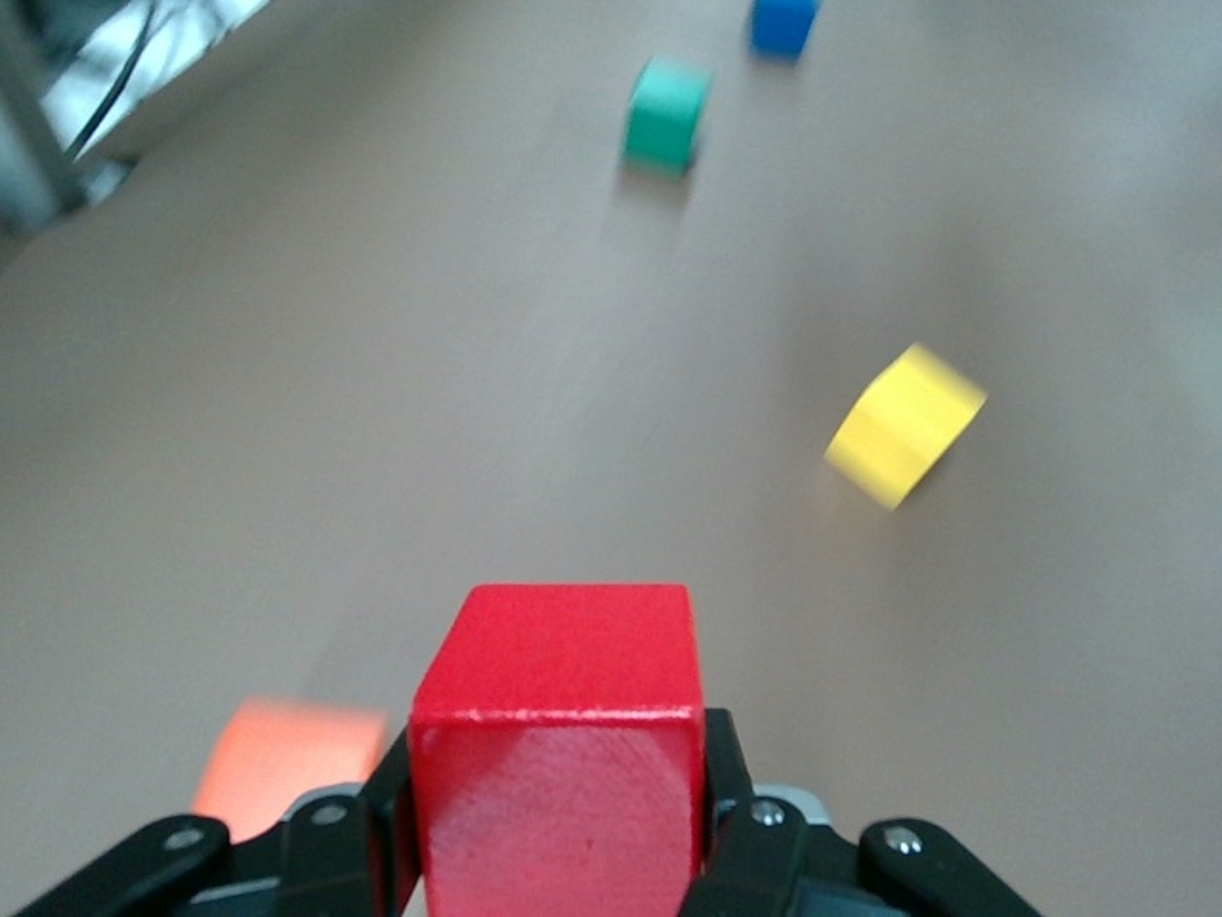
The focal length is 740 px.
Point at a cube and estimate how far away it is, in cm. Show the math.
Position in the image: (673, 90)
Opposite edges: (652, 164), (677, 64)
Span in the image = √((677 - 652)² + (164 - 64)²) = 103 px
Actual span ≈ 7.0 cm
Depth = focal length · actual span / span in the image = 740 · 7.0 / 103 = 50.3 cm
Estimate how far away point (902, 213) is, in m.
0.549
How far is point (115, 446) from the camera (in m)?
0.343
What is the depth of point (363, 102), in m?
0.528
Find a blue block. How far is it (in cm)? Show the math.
Position in the image: (787, 39)
Opposite edges: (753, 28), (810, 28)
Span in the image = 810 - 753 = 57 px
Actual span ≈ 5.0 cm
Depth = focal length · actual span / span in the image = 740 · 5.0 / 57 = 64.9 cm
